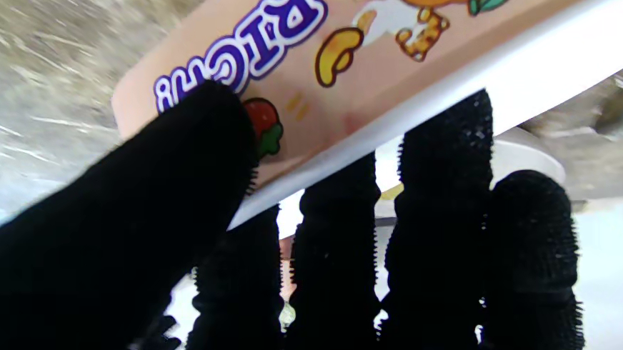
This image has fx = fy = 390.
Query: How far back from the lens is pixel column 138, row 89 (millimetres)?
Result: The depth is 132 mm.
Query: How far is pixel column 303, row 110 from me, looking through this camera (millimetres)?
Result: Depth: 98 mm.
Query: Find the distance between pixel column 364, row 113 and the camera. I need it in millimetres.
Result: 90 mm from the camera.
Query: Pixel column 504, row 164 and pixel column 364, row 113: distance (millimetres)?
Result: Around 313 mm.
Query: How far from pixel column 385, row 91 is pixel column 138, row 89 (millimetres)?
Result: I get 87 mm.
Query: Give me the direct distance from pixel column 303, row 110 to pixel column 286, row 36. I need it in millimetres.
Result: 19 mm or so.
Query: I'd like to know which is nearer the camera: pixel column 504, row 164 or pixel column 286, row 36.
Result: Pixel column 286, row 36, I think.
